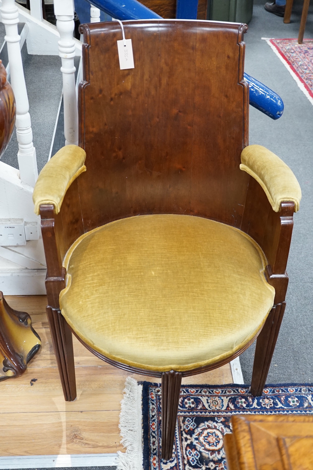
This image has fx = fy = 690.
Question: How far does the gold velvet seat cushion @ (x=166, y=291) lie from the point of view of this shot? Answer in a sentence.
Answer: In this image, the depth of the gold velvet seat cushion @ (x=166, y=291) is roughly 162.1 centimetres.

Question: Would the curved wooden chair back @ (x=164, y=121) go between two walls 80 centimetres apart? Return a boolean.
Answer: true

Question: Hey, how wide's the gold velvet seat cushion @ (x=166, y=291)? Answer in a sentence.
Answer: Measured across, the gold velvet seat cushion @ (x=166, y=291) comes to 49.8 centimetres.

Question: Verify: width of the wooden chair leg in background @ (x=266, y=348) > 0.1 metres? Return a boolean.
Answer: false

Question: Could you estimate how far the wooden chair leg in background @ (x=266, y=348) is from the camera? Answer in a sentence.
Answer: In this image, the depth of the wooden chair leg in background @ (x=266, y=348) is roughly 180.5 centimetres.

